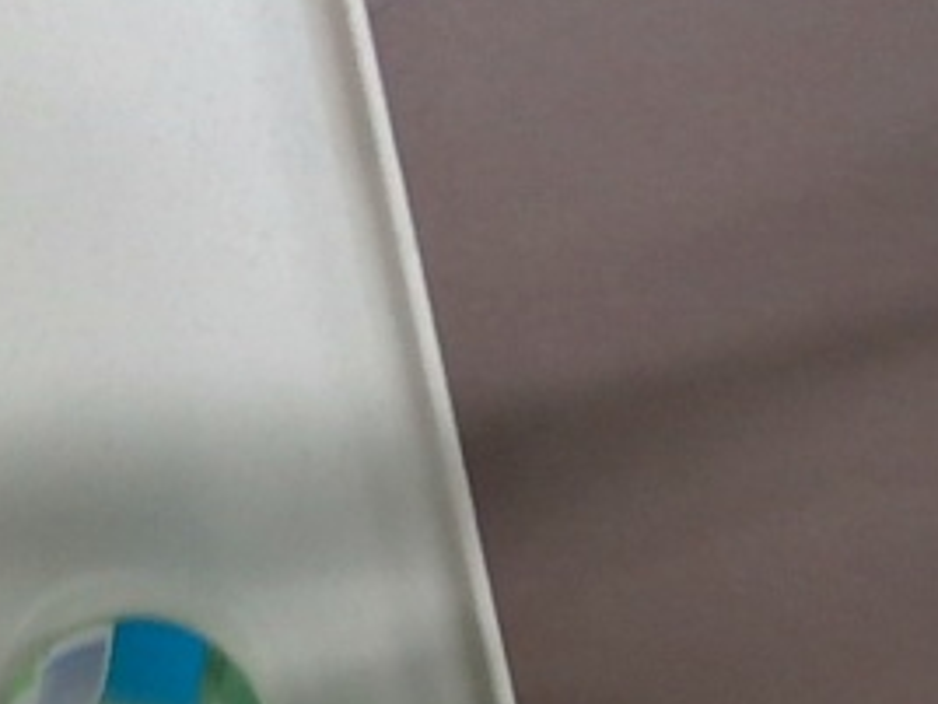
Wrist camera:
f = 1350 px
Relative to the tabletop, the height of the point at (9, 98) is 0.0 cm.
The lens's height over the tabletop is 25.3 cm.
